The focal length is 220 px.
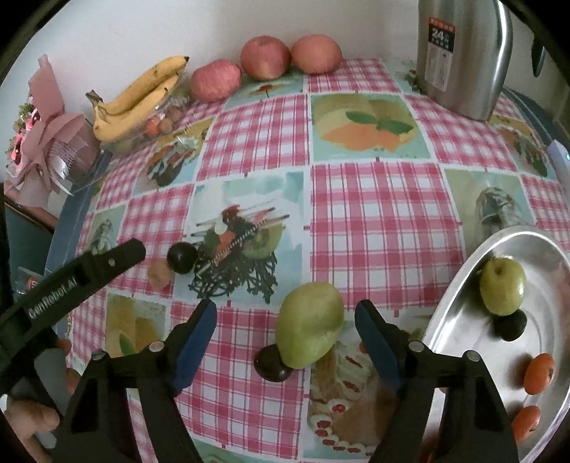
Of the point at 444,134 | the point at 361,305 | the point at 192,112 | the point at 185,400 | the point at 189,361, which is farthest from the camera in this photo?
the point at 192,112

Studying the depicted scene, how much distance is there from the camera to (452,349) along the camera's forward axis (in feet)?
0.35

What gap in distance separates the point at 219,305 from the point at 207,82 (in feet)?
0.99

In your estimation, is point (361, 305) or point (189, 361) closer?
point (189, 361)

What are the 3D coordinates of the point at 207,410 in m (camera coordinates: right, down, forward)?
(-0.063, 0.138, 0.135)

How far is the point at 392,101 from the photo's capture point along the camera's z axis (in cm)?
19.6

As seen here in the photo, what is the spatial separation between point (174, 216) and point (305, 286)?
166 millimetres

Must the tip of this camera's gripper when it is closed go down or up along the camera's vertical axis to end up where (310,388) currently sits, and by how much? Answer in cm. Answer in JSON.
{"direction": "down", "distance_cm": 6.3}

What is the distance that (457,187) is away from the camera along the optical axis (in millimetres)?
145

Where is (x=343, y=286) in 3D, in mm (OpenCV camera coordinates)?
(41, 29, 148)

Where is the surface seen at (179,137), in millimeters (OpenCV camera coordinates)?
(-154, -158, 267)

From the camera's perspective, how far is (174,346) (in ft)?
0.23

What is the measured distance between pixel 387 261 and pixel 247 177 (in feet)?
0.48

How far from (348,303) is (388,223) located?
0.224 ft

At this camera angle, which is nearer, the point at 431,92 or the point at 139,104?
the point at 431,92

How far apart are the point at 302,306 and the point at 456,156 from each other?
8.08 inches

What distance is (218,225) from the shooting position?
19.2cm

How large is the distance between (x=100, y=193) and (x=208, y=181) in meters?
0.28

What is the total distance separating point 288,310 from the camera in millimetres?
119

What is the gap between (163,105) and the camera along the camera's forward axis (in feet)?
0.79

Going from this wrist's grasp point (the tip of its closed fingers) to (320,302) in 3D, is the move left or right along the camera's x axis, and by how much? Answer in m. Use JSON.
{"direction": "right", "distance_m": 0.019}

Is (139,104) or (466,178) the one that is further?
(139,104)

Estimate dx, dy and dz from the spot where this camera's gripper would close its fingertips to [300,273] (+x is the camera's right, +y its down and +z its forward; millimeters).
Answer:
(10, -16, 29)

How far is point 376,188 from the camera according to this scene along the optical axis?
16.5cm

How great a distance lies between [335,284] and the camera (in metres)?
0.15

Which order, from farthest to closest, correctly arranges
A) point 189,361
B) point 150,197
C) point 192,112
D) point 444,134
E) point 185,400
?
1. point 192,112
2. point 150,197
3. point 444,134
4. point 185,400
5. point 189,361

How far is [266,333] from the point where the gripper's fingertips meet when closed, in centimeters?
3.7
